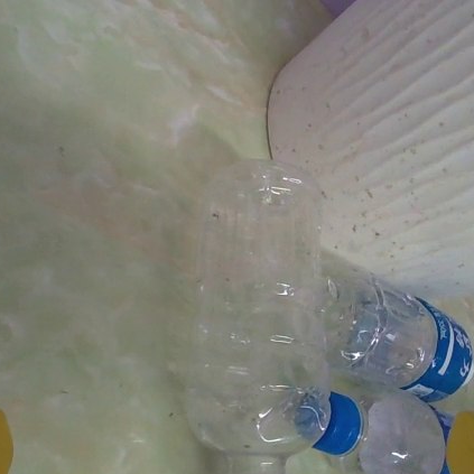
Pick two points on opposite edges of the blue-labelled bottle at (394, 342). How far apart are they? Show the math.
Actual size ≈ 5.1 cm
Opposite edges: (383, 382), (409, 296)
Size in pixels = √((409 - 383)² + (382 - 296)²) = 90 px
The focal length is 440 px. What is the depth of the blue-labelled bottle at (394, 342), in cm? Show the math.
Depth = focal length · actual size / size in pixels = 440 · 5.1 / 90 = 24.9 cm
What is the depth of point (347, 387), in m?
0.258
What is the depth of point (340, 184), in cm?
26.3
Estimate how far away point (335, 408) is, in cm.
21.9
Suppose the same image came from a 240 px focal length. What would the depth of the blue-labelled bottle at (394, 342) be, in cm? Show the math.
Depth = focal length · actual size / size in pixels = 240 · 5.1 / 90 = 13.6 cm
